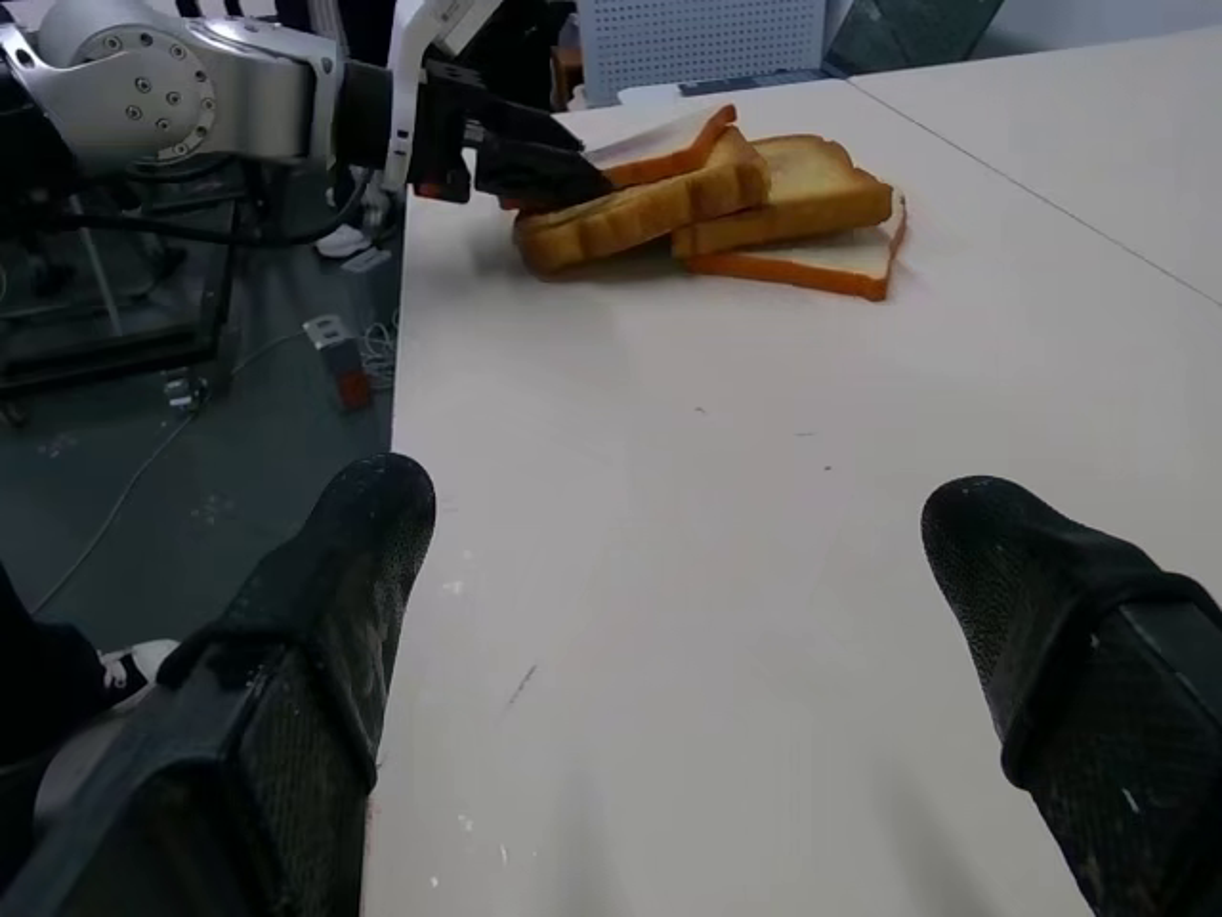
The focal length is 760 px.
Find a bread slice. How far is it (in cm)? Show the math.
Pixel: (621, 220)
Edges: (523, 258), (763, 158)
Apparent size = √((763 - 523)² + (258 - 158)²) = 260 px
True size ≈ 13.4 cm
Depth = focal length × true size / apparent size = 760 × 13.4 / 260 = 39.2 cm
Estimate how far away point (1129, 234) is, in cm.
40.9
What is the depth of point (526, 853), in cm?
18.5
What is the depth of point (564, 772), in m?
0.20
